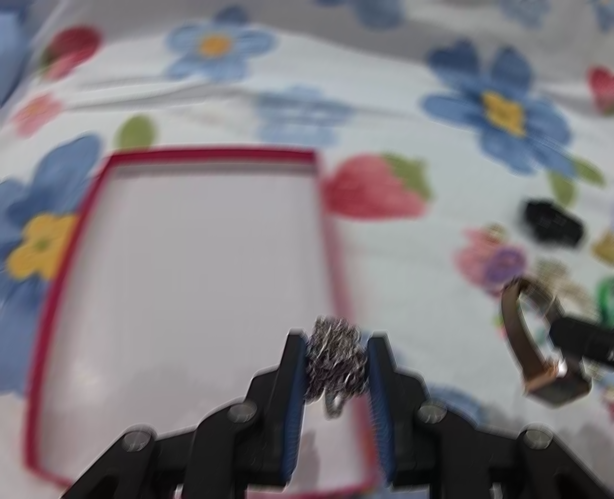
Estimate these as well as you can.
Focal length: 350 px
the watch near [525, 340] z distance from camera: 12.6cm
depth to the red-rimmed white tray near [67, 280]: 22.8cm
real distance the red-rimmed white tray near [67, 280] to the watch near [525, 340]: 29.8cm
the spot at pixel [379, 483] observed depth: 16.8cm
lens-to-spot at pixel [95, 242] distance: 26.4cm
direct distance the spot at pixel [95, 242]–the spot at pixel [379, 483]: 28.0cm
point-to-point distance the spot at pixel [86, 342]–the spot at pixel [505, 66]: 64.2cm
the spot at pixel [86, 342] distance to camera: 21.3cm
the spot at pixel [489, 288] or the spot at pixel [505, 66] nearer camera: the spot at pixel [489, 288]
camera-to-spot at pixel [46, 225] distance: 27.0cm
